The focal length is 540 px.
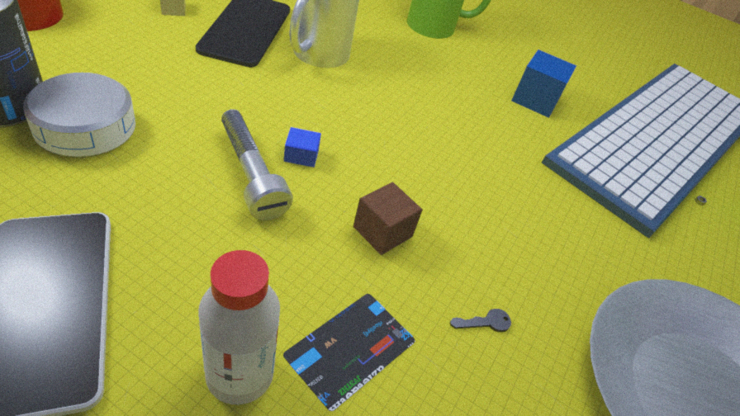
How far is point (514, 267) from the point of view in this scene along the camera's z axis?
1.548 ft

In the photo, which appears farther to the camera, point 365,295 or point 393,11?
point 393,11

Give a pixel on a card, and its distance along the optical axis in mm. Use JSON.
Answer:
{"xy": [348, 351], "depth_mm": 388}

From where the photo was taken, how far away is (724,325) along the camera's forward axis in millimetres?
452

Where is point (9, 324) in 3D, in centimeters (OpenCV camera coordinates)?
(-23.6, 7.6, 35.0)

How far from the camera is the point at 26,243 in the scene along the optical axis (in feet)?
1.288

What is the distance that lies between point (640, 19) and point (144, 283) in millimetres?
873

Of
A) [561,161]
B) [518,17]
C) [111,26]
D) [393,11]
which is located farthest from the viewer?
[518,17]

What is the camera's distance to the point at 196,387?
0.352 metres

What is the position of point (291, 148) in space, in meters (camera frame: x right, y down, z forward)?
(-0.072, -0.056, 0.496)

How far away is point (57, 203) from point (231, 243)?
14.3 cm

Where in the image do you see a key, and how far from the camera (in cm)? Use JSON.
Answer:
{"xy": [487, 321], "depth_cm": 42.4}

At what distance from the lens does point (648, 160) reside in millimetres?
589

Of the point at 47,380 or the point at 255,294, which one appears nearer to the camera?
the point at 255,294

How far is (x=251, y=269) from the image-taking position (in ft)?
0.928

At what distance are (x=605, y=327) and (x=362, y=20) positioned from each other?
500 millimetres

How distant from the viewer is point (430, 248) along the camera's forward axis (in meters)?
0.470

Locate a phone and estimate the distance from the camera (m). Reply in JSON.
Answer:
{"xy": [244, 31], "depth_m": 0.636}

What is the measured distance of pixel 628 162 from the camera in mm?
585

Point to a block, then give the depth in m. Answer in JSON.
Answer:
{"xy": [543, 82], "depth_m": 0.619}

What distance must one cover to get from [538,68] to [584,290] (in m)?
0.278
